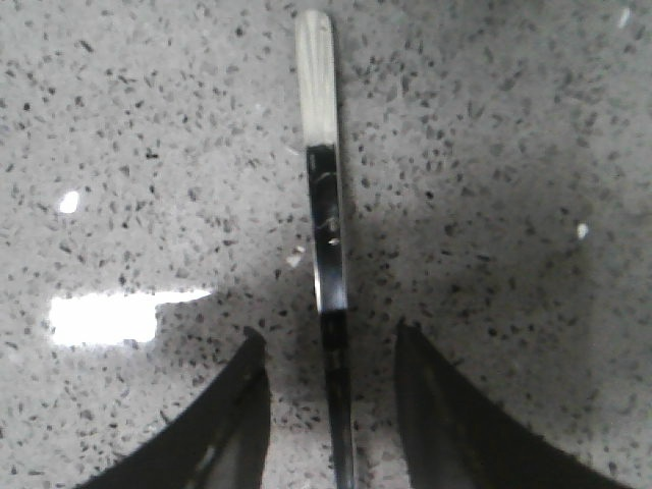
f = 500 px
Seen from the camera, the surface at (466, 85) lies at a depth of 12.2 cm.
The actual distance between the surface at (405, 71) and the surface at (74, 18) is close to 8.1 cm.
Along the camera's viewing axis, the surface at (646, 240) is 12.5 cm out.
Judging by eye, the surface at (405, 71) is 12.2 cm from the camera.
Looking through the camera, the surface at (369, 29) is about 12.1 cm away.
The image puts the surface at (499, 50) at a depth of 12.1 cm.
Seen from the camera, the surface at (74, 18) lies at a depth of 12.3 cm.
